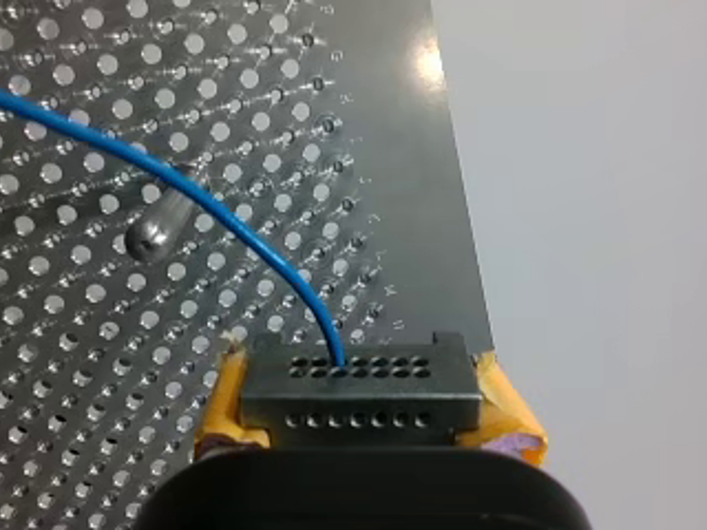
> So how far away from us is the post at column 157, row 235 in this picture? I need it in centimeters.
17.3 centimeters
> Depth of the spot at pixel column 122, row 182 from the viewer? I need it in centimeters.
31.7 centimeters
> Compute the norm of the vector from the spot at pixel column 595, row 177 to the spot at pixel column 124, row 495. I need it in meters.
0.307 meters
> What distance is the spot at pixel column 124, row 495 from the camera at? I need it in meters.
0.353 meters
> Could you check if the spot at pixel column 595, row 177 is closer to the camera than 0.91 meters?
yes
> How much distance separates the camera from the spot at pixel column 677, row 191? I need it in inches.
14.9 inches
